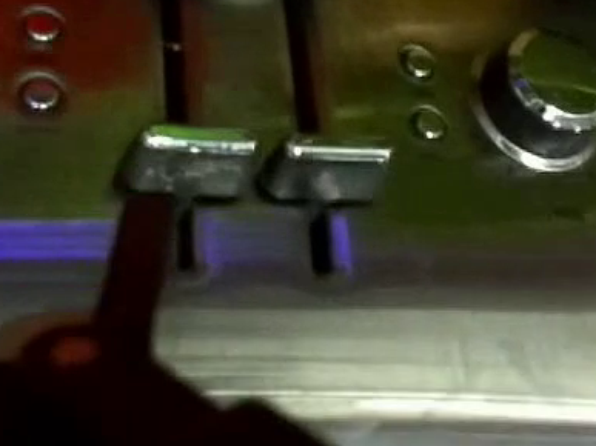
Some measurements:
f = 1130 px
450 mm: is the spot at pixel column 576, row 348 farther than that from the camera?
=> Nope
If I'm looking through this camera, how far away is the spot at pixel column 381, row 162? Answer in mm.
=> 257
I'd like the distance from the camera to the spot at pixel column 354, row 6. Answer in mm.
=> 297
